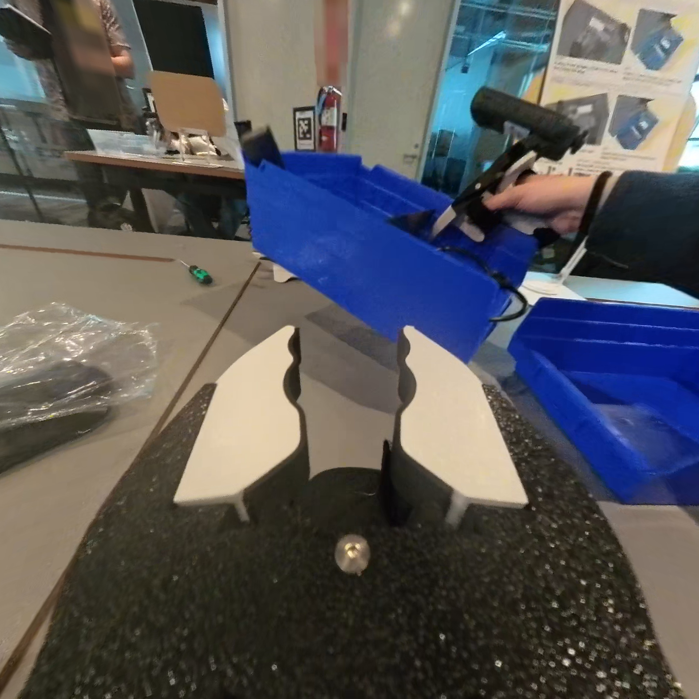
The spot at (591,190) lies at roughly 0.289 m from the camera.
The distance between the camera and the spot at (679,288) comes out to 0.277 m.
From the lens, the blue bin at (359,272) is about 0.271 m away.
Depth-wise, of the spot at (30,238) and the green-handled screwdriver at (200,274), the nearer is the green-handled screwdriver at (200,274).
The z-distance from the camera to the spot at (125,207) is 2.117 m.
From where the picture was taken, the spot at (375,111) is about 3.206 m away.
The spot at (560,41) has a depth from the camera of 0.483 m.
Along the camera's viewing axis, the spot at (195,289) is 0.487 m out.
